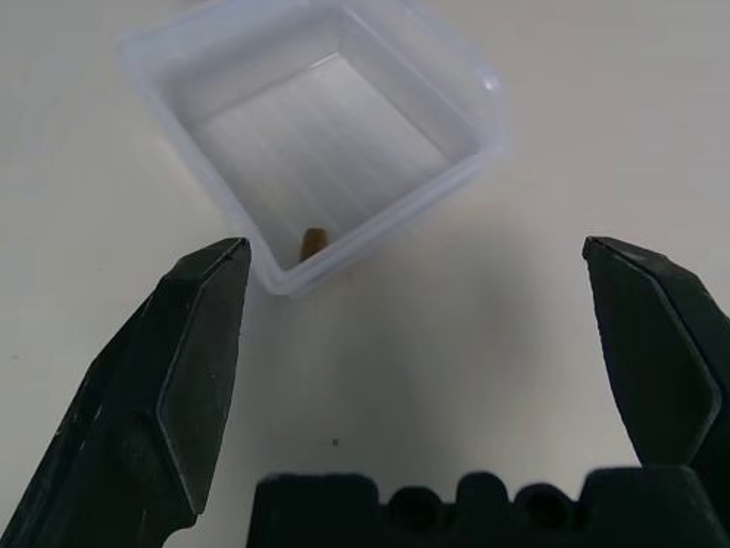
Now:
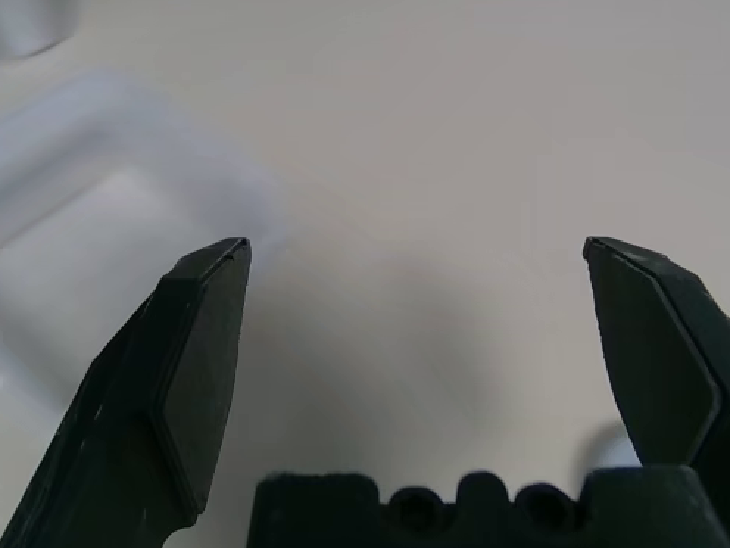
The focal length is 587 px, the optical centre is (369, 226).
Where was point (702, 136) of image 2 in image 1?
out of view
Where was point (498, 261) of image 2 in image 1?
[708, 238]
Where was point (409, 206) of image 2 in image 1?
[619, 158]
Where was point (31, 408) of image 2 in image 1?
hidden
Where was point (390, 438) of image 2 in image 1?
[563, 389]
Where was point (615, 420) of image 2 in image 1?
out of view
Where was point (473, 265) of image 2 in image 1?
[679, 236]
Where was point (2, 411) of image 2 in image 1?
hidden
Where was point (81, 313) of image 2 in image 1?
[277, 191]
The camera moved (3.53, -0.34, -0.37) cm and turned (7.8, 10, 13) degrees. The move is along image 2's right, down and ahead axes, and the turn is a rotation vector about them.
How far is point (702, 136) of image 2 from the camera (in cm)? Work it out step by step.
Same point in image 1: out of view, so can't triangulate
Estimated depth ≈ 27.9 cm
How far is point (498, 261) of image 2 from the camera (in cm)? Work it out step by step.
Same point in image 1: (708, 238)
Lens distortion: small
Corrected for the turn = (708, 238) rotated by (-7.8, -10, -13) degrees = (588, 254)
Disparity in x = 588 - 498 = 90 px
Pixels from centre = 588 - 369 = 219 px
Depth = (focal length · move right - pixels from centre · move ahead) / disparity = (587 · 3.53 - 219 · (-0.37)) / 90 = (2072.11 - (-81.03)) / 90 = 2153.14 / 90 = 23.9 cm
